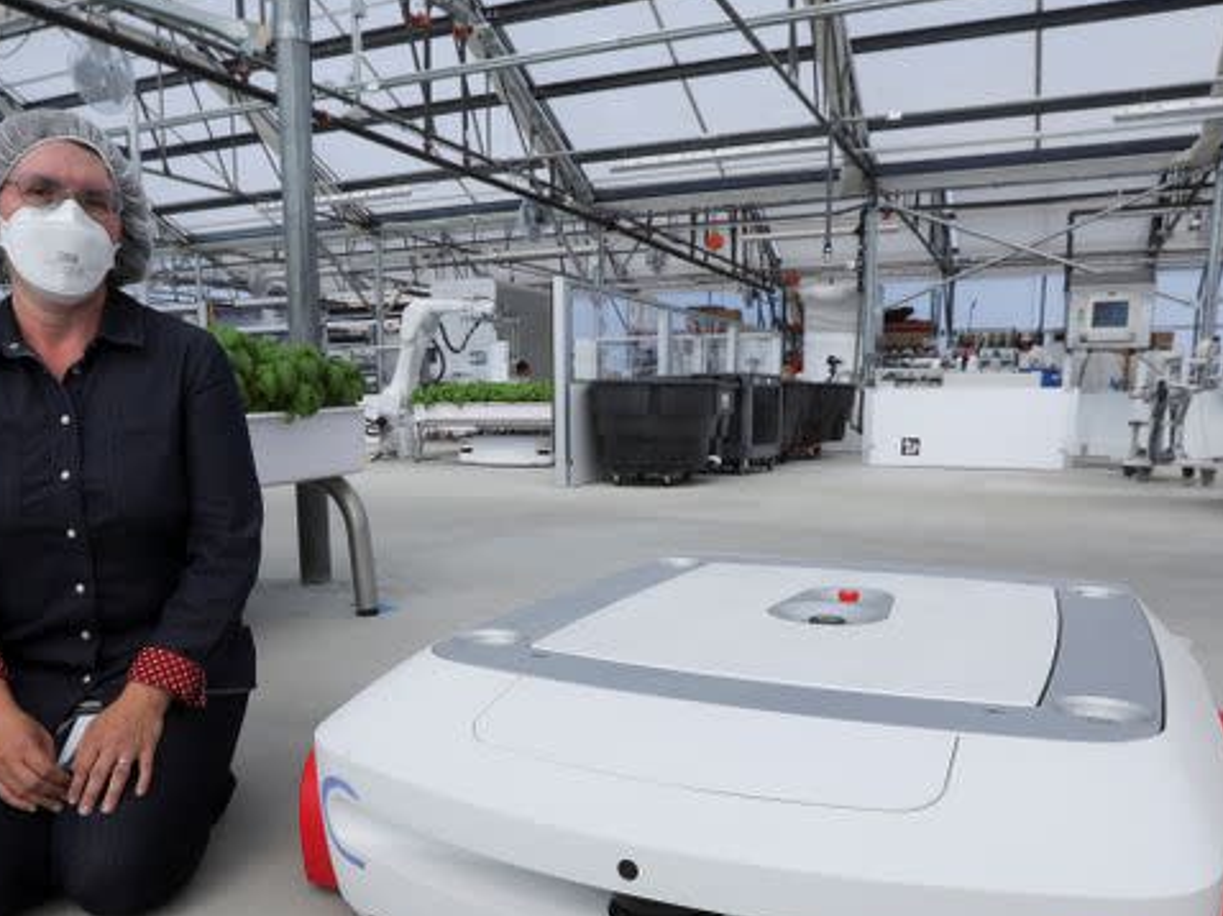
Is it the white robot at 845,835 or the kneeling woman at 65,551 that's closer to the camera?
Pretty sure it's the white robot.
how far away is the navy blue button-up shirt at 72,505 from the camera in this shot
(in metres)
About 1.99 meters.
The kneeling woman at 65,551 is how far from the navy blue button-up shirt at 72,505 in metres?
The distance is about 0.08 meters.
